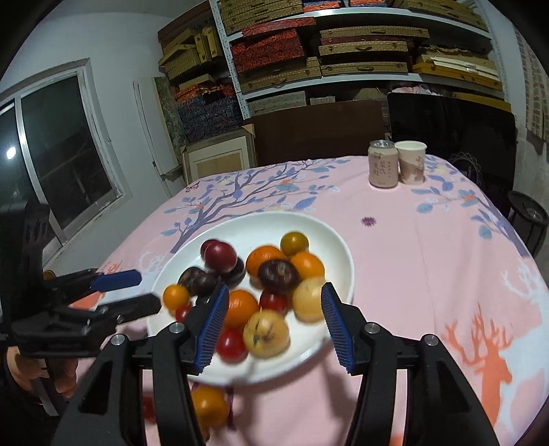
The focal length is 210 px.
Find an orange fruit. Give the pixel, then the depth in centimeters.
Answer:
(209, 406), 11.9 centimeters

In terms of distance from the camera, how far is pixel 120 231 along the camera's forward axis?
1141mm

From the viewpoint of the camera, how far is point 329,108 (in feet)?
3.513

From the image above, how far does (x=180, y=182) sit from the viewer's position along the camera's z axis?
1.599 m

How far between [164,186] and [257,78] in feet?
3.433

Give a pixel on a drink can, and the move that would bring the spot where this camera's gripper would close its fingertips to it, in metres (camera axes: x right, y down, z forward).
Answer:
(383,164), offset (0.209, -0.173, 0.232)

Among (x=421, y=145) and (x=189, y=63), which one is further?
(x=189, y=63)

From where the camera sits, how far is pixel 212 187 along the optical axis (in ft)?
1.990

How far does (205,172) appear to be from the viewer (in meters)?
1.474

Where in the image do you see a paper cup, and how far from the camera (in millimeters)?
(410,162), 346 millimeters

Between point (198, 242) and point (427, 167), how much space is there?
21.50 inches

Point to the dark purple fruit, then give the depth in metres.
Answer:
[279, 272], 0.198 metres

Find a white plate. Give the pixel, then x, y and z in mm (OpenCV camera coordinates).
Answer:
(338, 240), at (74, 8, 243)

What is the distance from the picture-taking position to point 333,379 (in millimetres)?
146

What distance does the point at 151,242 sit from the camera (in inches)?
16.21

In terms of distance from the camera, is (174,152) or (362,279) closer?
(362,279)

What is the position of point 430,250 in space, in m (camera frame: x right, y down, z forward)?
(0.204, 0.023, 0.226)

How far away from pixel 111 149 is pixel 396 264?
5.202 ft

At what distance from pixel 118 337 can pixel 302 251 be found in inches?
8.61

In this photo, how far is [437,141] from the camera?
0.849m

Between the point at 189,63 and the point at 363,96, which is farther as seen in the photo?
the point at 189,63

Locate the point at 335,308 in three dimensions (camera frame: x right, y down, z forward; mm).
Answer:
(28, 36, 94)
